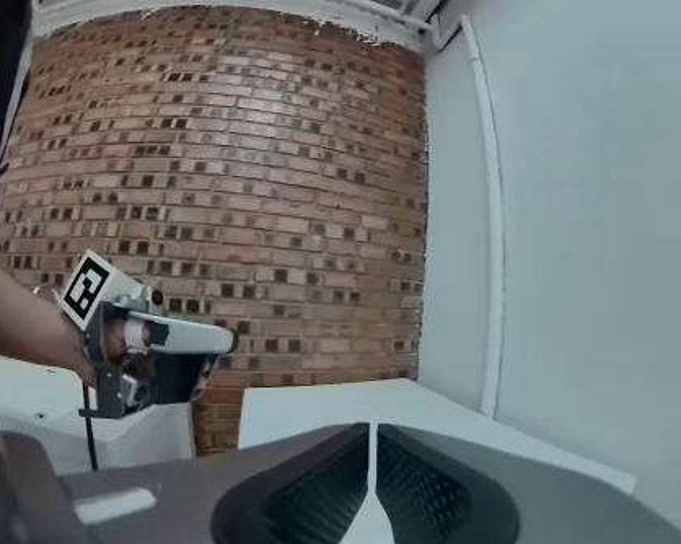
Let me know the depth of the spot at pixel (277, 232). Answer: Approx. 87.0 cm.
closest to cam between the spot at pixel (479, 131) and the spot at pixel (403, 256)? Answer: The spot at pixel (479, 131).
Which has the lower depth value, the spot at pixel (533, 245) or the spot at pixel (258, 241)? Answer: The spot at pixel (533, 245).
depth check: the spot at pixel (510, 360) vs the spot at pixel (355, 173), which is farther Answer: The spot at pixel (355, 173).
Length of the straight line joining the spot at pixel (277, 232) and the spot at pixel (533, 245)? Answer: Approx. 78.7 cm.
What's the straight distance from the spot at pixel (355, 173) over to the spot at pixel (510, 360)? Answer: Approx. 85.4 cm.
